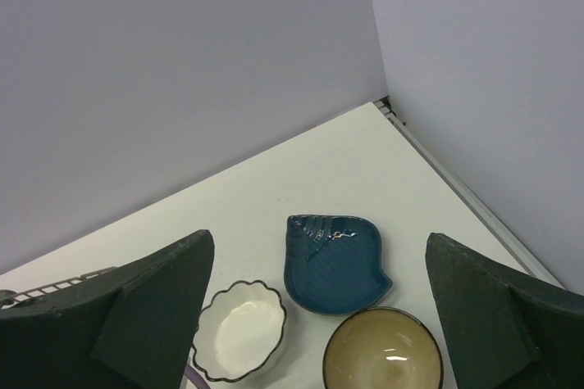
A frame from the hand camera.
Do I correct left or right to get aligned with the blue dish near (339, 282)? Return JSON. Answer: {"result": "right"}
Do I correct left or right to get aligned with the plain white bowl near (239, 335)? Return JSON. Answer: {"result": "left"}
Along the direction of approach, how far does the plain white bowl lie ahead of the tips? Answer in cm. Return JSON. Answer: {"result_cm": 9}
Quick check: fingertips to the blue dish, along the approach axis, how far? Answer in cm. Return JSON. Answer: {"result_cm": 16}
